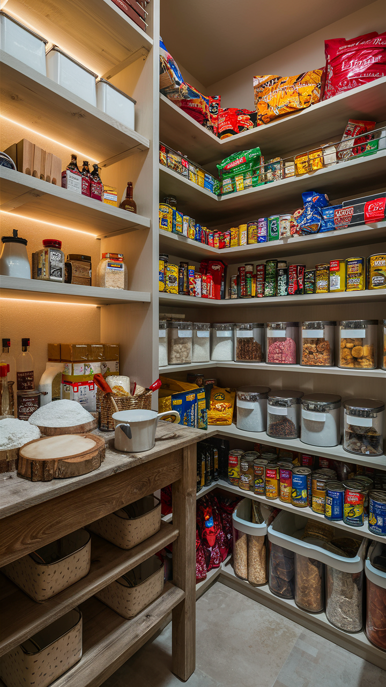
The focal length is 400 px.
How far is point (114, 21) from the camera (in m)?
1.400
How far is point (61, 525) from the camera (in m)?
0.976
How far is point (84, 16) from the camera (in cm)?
136.9
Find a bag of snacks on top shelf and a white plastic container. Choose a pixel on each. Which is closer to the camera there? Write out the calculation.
Bag of snacks on top shelf: pixel (285, 93), depth: about 176.5 cm
White plastic container: pixel (71, 74), depth: about 133.0 cm
Compare the depths: 133.0 < 176.5
Closer to the camera: white plastic container
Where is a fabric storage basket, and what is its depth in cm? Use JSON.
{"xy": [131, 523], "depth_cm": 124.2}
